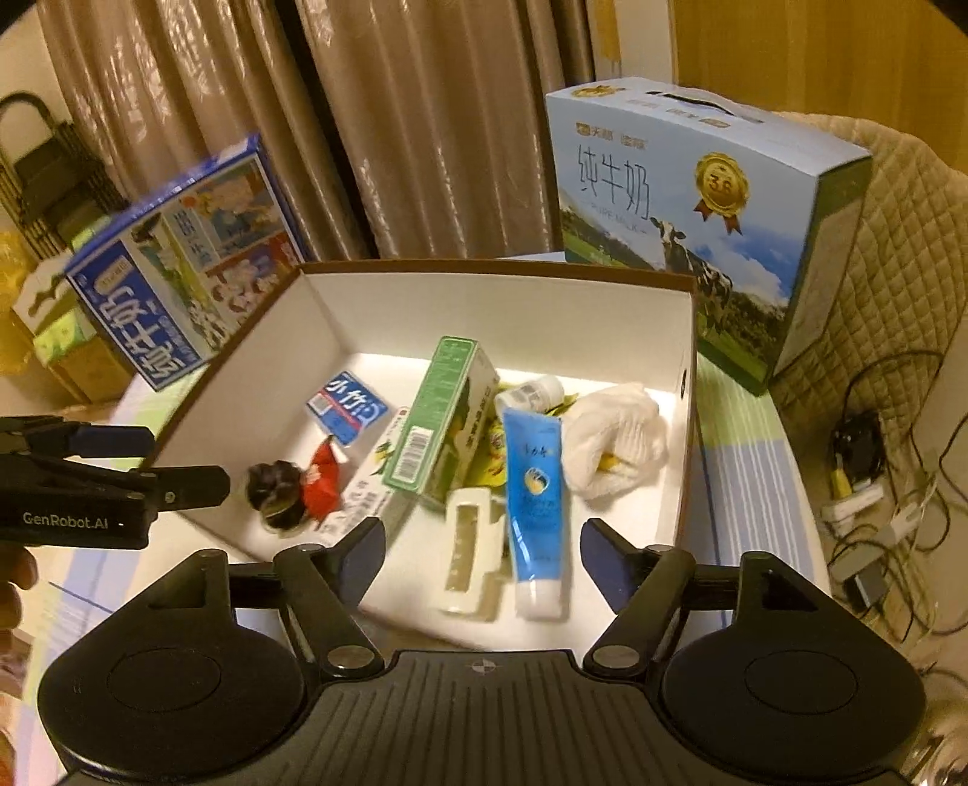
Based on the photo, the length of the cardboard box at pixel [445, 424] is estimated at 11 cm.
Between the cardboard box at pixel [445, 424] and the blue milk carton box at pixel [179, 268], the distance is 38 cm.
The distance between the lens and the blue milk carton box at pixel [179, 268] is 41 cm.
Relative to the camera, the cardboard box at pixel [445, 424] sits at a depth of 29 cm.
